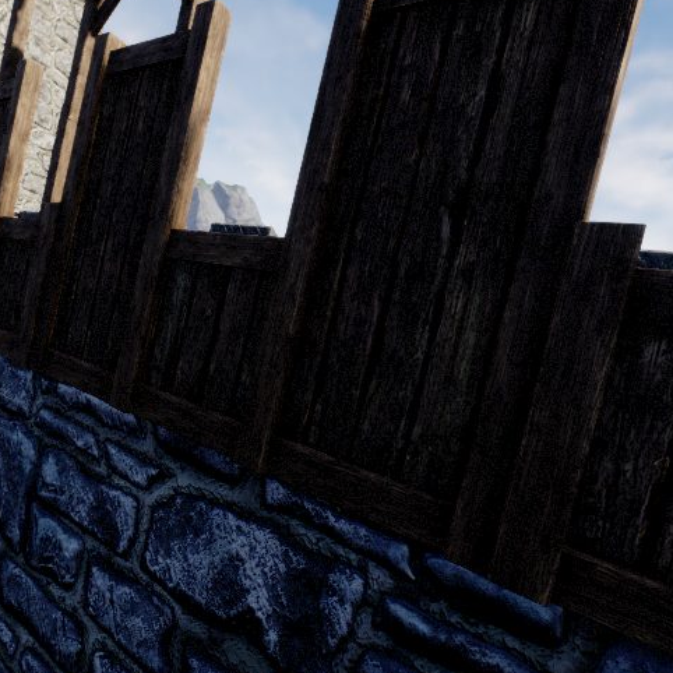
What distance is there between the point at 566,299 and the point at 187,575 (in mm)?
2002

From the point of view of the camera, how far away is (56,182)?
27.1 ft

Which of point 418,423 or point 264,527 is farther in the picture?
point 264,527

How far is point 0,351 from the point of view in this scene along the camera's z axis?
307 centimetres

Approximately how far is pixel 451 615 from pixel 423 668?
0.22 metres

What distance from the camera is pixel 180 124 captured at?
2.38 meters

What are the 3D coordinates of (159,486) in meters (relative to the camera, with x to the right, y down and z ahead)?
(-0.92, 0.79, 2.22)

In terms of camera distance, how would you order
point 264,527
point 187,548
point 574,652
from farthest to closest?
point 187,548, point 264,527, point 574,652

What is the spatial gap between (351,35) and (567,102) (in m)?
0.94

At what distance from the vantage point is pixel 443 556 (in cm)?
154

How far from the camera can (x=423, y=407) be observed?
1.60 m

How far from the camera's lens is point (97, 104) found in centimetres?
283

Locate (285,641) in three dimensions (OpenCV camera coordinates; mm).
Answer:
(-213, 1264, 1770)

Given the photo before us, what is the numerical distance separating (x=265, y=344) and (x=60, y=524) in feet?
6.28

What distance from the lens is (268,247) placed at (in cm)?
201

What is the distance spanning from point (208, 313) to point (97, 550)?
1.54m

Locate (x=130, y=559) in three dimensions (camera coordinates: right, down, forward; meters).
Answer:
(-1.10, 1.20, 2.26)

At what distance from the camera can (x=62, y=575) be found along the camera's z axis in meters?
2.51

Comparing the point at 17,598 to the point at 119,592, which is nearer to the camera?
the point at 119,592

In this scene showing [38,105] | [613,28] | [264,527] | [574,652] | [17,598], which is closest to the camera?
[574,652]

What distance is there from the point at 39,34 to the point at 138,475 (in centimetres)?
1730

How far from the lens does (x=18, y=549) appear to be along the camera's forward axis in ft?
9.06

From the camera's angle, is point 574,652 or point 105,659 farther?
point 105,659
